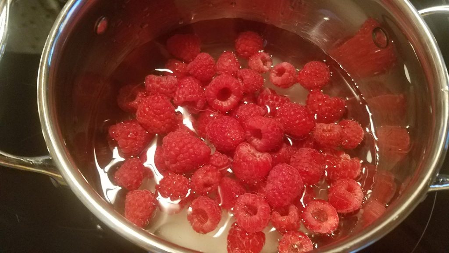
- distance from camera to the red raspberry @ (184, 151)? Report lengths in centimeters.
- I'd say 23.5 cm.
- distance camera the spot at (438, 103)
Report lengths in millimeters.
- 220 mm.
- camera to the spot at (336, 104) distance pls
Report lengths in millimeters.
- About 264 mm from the camera.
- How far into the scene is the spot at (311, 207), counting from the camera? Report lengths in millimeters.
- Estimated at 238 mm.
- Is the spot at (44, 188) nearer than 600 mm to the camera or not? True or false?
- true
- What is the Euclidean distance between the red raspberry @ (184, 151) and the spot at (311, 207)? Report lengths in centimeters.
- It's about 6.9 cm.
